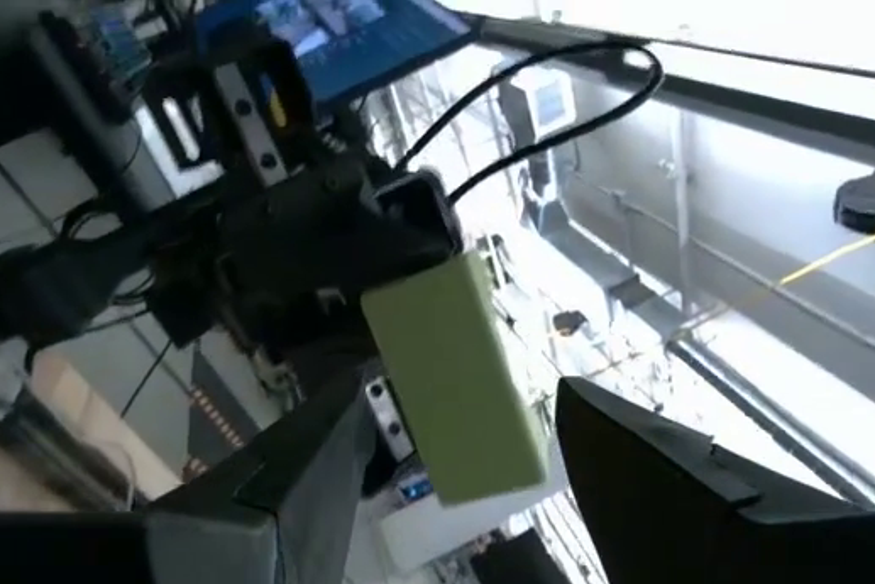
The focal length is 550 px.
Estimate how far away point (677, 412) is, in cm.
377.5
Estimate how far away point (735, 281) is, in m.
3.295
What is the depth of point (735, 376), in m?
3.448
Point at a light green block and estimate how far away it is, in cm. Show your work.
Pixel: (476, 429)
Edges: (418, 275), (500, 493)
Apparent size = sqrt((500 - 418)**2 + (493 - 275)**2) = 233 px
Real size ~ 6.0 cm
Depth = focal length * real size / apparent size = 550 * 6.0 / 233 = 14.2 cm
